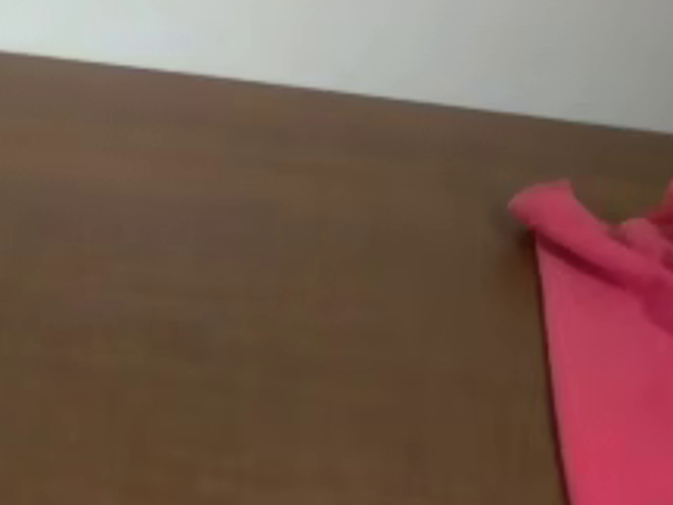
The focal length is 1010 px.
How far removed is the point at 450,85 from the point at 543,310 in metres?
0.213

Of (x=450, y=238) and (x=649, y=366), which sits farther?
(x=450, y=238)

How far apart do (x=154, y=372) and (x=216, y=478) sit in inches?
2.19

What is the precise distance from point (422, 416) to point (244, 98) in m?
0.270

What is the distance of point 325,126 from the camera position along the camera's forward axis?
58.0cm

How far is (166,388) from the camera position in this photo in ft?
1.223

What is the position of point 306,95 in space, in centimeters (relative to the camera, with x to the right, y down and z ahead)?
(-1.9, -9.5, 61.4)

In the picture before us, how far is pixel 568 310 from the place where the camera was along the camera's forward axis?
1.475ft

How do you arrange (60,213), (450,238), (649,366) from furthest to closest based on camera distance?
(450,238) → (60,213) → (649,366)

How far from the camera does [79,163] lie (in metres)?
0.498

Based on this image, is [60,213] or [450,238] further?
[450,238]

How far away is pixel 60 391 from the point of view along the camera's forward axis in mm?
360

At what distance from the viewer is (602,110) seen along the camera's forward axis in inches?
25.34

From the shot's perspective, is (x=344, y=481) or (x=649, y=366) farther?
(x=649, y=366)

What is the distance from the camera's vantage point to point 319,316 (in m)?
0.428

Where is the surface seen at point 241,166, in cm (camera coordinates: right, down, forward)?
(-5.0, -4.5, 52.4)

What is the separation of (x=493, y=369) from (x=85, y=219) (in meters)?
0.189

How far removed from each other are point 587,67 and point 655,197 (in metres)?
0.102

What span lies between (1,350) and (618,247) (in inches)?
10.65

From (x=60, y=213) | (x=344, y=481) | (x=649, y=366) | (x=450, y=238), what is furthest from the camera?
(x=450, y=238)

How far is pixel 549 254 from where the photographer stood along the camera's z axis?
48.6 cm

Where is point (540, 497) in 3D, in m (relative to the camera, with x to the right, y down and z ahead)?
(0.067, 0.082, 0.364)

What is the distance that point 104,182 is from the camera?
1.601 ft
